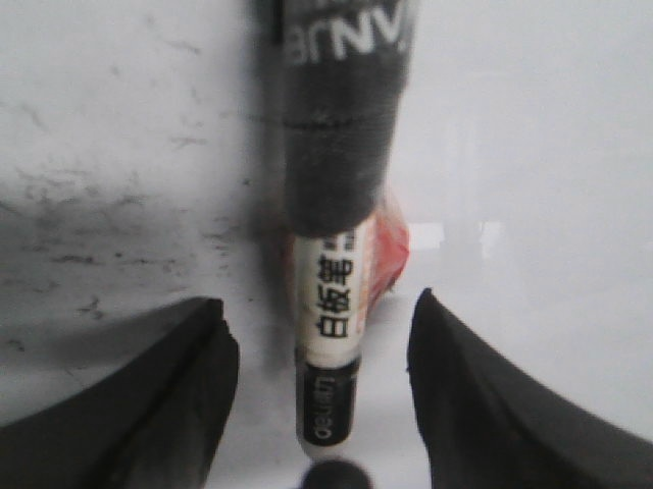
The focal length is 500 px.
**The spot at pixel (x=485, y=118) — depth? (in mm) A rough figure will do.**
approx. 118 mm

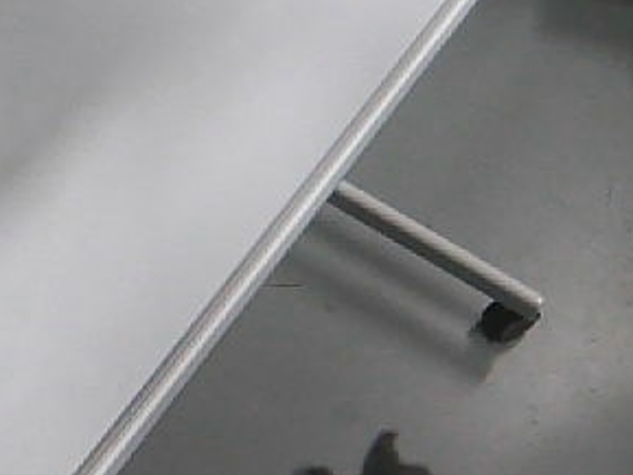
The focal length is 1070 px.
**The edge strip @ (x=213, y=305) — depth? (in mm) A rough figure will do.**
approx. 457 mm

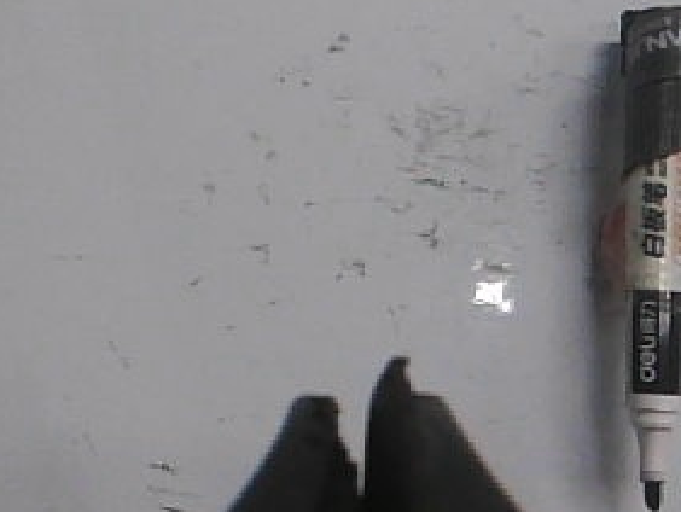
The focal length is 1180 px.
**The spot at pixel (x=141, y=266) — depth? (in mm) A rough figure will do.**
approx. 358 mm

